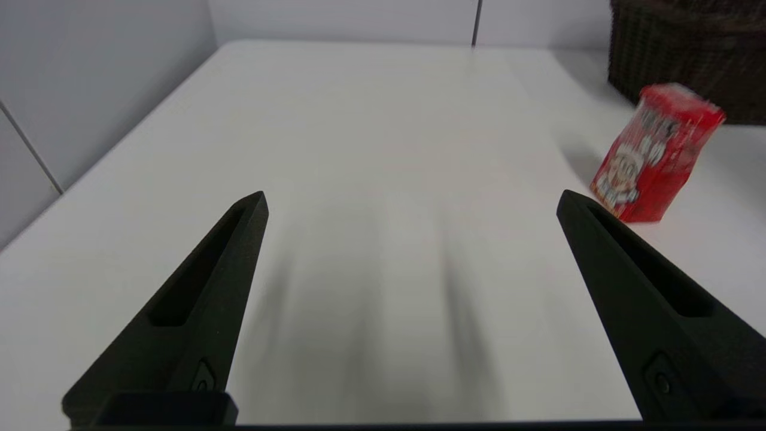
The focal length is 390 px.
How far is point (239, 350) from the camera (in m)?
0.20
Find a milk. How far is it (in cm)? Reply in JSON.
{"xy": [656, 156], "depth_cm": 25.2}
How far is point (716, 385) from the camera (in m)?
0.06
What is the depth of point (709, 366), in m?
0.06
